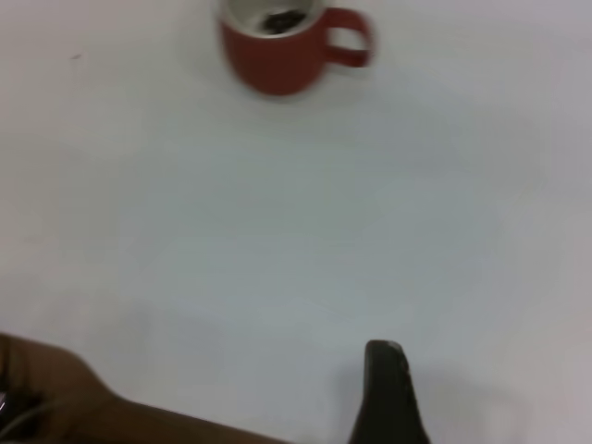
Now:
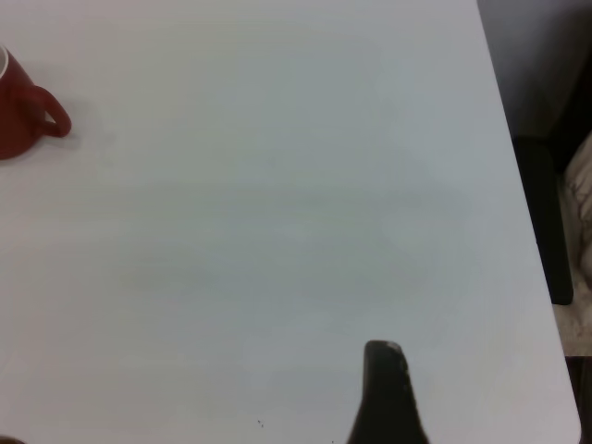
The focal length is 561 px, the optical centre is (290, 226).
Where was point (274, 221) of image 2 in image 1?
[372, 182]
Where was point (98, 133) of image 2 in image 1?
[195, 30]
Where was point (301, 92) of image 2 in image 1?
[439, 19]
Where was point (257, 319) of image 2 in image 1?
[331, 292]
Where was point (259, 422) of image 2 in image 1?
[312, 401]
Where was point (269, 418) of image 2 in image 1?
[323, 400]
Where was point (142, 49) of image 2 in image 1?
out of view
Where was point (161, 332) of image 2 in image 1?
[229, 282]
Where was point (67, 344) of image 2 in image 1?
[134, 273]
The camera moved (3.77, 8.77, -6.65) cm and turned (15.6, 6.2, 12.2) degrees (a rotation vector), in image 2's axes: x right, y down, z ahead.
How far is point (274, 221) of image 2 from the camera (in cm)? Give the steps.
In image 1: (372, 182)
Lens distortion: small
Without the rotation = (372, 182) rotated by (-15.6, -6.2, -12.2) degrees = (317, 325)
Disparity in y = 325 - 221 = 104 px
Pixels from centre = 325 - 226 = 99 px
Depth = (focal length * move down - pixels from centre * move ahead) / disparity = (561 * 8.77 - 99 * (-6.65)) / 104 = (4919.97 - (-658.35)) / 104 = 5578.32 / 104 = 53.6 cm
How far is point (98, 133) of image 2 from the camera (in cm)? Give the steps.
In image 1: (195, 30)
Lens distortion: small
Without the rotation = (195, 30) rotated by (-15.6, -6.2, -12.2) degrees = (115, 216)
Disparity in y = 216 - 133 = 83 px
Pixels from centre = 216 - 226 = -10 px
Depth = (focal length * move down - pixels from centre * move ahead) / disparity = (561 * 8.77 - (-10) * (-6.65)) / 83 = (4919.97 - 66.5) / 83 = 4853.47 / 83 = 58.5 cm
